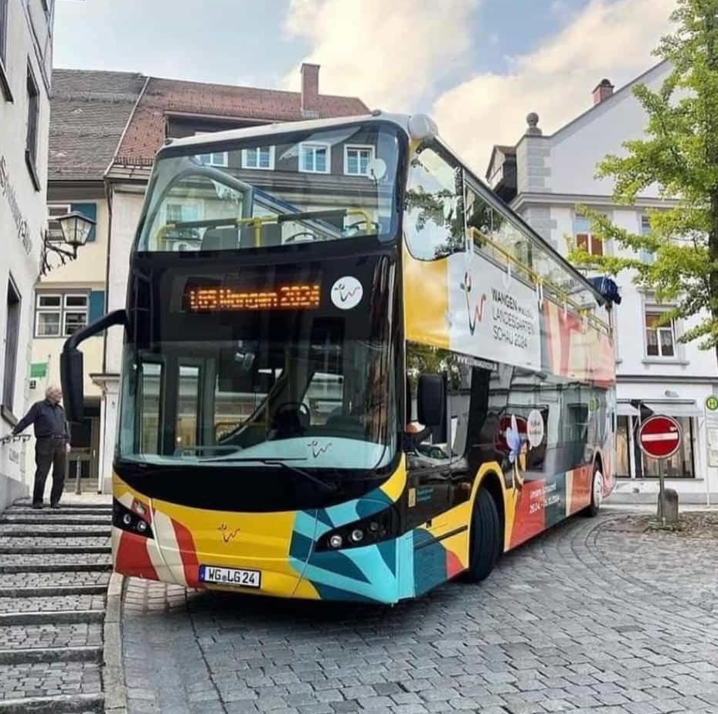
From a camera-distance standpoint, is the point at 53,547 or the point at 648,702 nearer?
the point at 648,702

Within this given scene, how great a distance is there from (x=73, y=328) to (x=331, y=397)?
2232cm

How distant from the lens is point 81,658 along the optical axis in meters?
5.85

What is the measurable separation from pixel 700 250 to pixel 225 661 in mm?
11351

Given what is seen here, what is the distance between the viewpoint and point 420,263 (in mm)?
6847

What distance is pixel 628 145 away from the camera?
14.6 m

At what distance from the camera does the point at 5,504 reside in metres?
11.7

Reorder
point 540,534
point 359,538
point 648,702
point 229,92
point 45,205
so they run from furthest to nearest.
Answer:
point 229,92 > point 45,205 > point 540,534 > point 359,538 > point 648,702

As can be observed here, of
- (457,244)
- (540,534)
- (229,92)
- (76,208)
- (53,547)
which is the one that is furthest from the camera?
(229,92)

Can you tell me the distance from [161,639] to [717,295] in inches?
443

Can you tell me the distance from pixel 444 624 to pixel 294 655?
147cm

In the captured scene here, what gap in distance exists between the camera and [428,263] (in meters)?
7.04

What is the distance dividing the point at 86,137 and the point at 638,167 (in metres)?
20.8

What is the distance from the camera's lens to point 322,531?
6206 millimetres

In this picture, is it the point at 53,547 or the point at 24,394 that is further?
the point at 24,394

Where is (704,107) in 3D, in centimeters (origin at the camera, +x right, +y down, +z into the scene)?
(549, -397, 1386)

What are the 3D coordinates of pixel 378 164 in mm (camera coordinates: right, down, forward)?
(149, -1491, 6725)

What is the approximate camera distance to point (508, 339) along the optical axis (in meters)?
9.22

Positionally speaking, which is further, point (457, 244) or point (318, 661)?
point (457, 244)

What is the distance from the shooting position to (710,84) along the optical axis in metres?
13.7

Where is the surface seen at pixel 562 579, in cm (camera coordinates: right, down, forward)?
(208, 228, 897)

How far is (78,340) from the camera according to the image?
21.8 feet

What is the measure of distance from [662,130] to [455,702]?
462 inches
